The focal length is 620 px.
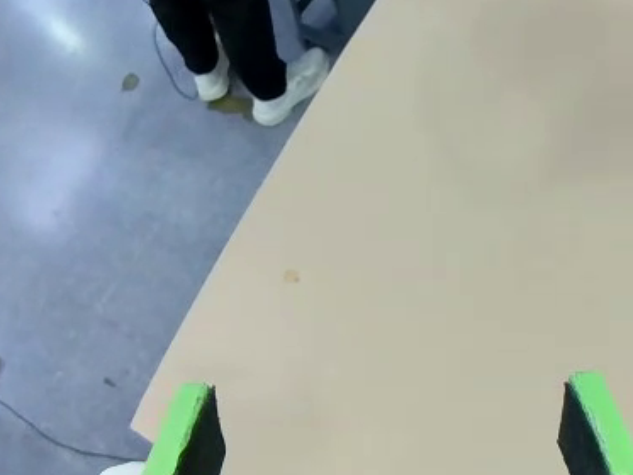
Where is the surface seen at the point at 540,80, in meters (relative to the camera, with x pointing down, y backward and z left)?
(-0.205, -0.745, -0.288)

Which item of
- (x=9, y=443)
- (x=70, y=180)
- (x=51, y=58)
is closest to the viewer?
(x=9, y=443)

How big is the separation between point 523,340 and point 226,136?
1.53m

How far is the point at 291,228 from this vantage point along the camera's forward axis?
0.77m

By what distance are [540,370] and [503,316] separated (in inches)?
2.89

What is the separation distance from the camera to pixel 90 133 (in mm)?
2209

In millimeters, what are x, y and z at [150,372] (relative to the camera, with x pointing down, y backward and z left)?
(396, -1756, 497)

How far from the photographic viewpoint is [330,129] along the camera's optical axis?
80.6 centimetres

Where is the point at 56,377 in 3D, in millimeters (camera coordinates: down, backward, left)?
(449, -1847, 847)

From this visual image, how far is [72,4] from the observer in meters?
2.59

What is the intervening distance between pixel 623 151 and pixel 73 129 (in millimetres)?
2066

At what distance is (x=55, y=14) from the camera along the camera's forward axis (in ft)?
8.54

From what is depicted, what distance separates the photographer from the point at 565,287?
2.098ft

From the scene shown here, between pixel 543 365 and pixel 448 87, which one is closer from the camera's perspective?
pixel 543 365

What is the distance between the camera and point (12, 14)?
107.75 inches

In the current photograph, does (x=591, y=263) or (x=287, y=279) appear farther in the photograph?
(x=287, y=279)

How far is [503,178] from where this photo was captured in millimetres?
709

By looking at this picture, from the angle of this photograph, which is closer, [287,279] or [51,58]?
[287,279]

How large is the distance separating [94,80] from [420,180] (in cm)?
195.9

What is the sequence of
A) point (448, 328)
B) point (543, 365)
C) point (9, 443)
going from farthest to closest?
point (9, 443) → point (448, 328) → point (543, 365)

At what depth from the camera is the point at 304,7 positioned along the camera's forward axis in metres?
1.95

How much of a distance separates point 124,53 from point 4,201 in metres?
0.75

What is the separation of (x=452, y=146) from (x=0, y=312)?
6.138 ft
